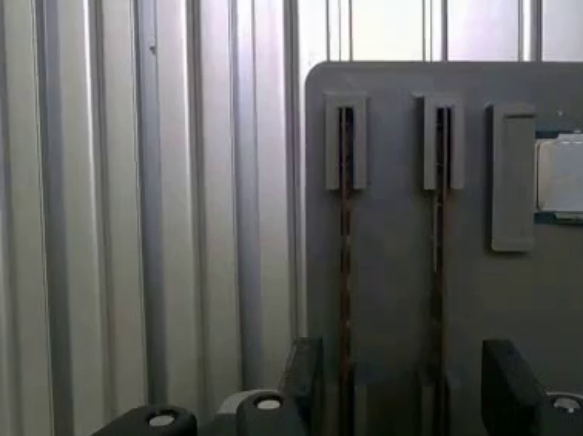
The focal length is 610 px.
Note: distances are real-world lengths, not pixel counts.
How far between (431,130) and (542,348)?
0.342ft

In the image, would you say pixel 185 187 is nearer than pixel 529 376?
No

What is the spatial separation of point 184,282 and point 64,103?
0.088 metres

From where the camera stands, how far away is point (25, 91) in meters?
0.256

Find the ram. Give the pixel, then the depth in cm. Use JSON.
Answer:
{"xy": [440, 287], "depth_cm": 24.1}

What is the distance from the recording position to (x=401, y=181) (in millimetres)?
239

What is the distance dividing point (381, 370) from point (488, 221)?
2.94 inches

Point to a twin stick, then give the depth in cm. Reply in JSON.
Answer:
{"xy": [344, 287], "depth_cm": 24.4}

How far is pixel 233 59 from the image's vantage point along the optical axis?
24.6 cm

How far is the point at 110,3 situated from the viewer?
0.815 ft

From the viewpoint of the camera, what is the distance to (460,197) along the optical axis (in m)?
0.238

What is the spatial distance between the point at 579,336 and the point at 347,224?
0.107 m

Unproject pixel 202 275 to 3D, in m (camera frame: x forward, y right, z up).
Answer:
(0.260, -0.036, -0.023)

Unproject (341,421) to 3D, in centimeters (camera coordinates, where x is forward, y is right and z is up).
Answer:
(25.3, 2.1, -8.2)

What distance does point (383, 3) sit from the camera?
23.8cm

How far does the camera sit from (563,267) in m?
0.239

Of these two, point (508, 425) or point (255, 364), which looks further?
point (255, 364)

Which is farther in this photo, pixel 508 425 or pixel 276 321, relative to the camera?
pixel 276 321

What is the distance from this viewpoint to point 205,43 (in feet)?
0.809
